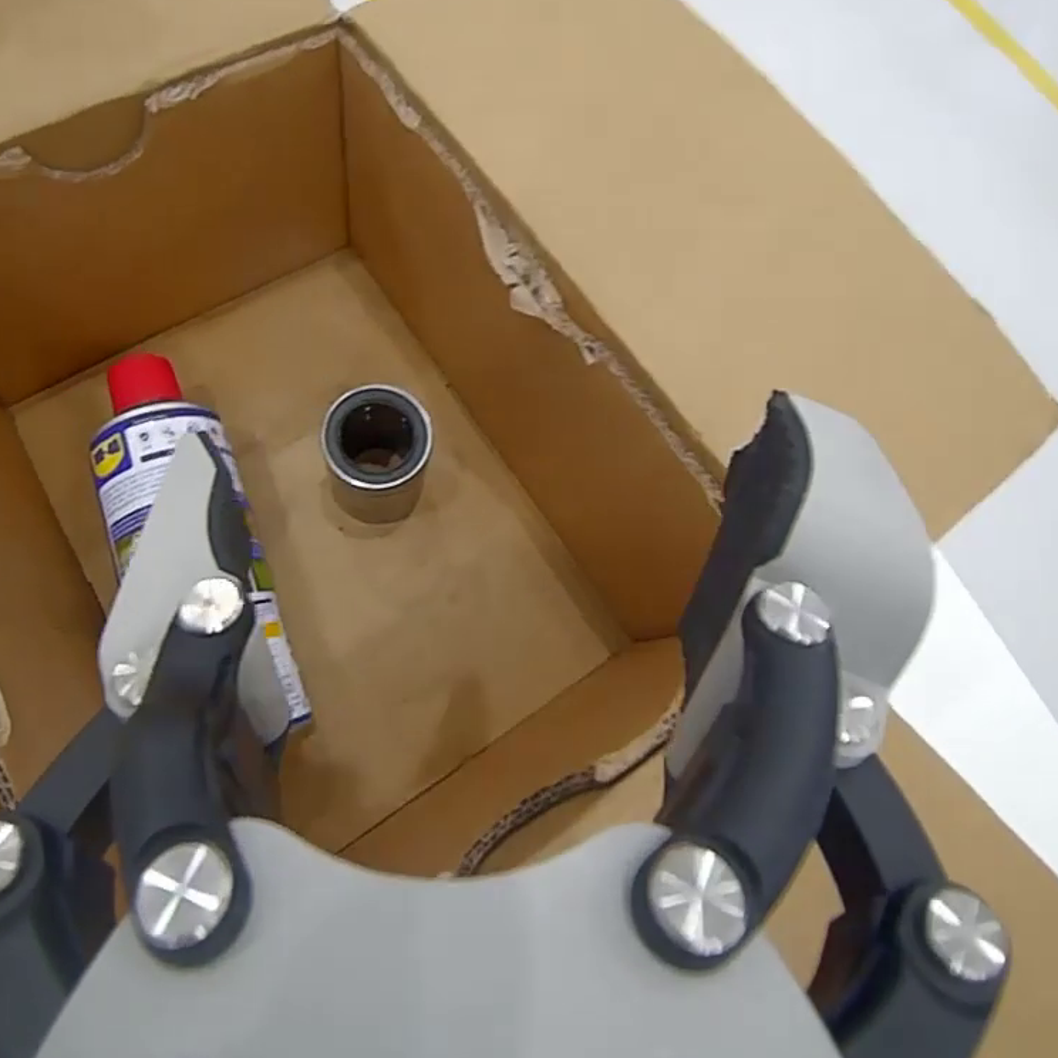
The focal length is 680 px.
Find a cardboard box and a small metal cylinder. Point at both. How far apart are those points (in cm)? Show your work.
Cardboard box: at (54, 110), depth ≈ 25.9 cm
Small metal cylinder: at (376, 433), depth ≈ 35.6 cm
Difference in the image plane ≈ 16.9 cm
Depth difference = 35.6 - 25.9 = 9.7 cm
Straight-line distance = √(difference in the image plane² + depth difference²) = √(16.9² + 9.7²) = 19.5 cm
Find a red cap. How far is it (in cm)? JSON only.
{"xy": [142, 376], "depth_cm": 33.6}
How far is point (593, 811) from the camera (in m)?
0.20
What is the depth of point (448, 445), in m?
0.40
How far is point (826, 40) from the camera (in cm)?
158.2
